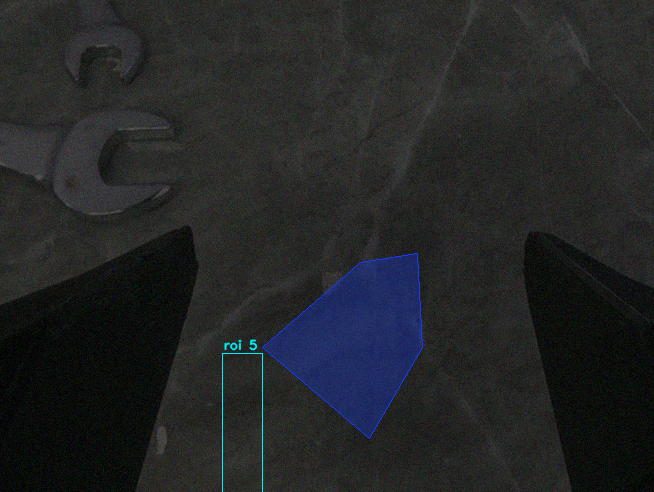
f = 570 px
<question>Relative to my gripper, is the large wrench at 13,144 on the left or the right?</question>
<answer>left</answer>
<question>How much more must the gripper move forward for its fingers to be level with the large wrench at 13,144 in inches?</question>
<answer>2.7</answer>
